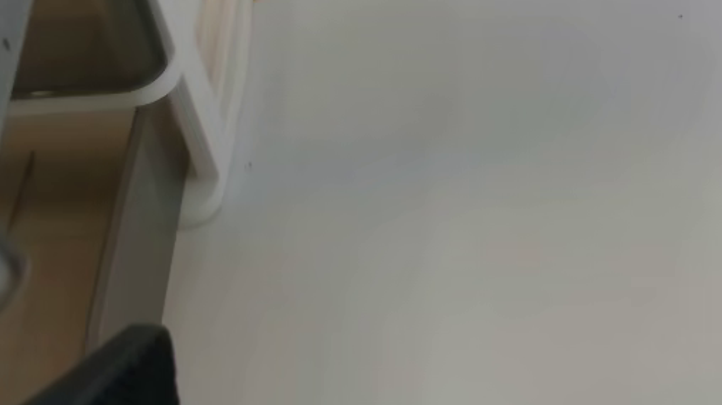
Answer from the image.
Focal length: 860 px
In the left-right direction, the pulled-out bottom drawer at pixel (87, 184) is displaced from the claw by 7.2 inches left.
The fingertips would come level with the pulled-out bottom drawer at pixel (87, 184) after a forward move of 12.4 inches.
